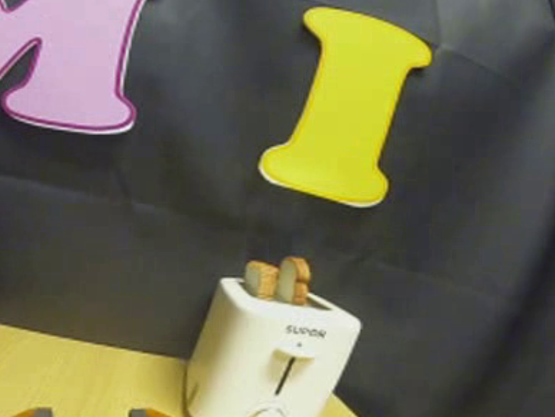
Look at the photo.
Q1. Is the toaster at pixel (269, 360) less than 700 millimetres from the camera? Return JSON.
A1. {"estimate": true}

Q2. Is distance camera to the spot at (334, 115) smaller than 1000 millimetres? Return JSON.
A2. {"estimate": true}

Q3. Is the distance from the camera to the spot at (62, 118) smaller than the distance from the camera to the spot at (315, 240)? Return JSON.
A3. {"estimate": true}

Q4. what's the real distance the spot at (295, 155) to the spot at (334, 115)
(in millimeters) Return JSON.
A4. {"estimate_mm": 81}

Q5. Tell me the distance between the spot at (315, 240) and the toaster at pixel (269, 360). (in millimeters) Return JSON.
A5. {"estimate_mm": 248}

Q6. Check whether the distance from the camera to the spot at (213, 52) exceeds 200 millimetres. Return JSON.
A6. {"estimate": true}

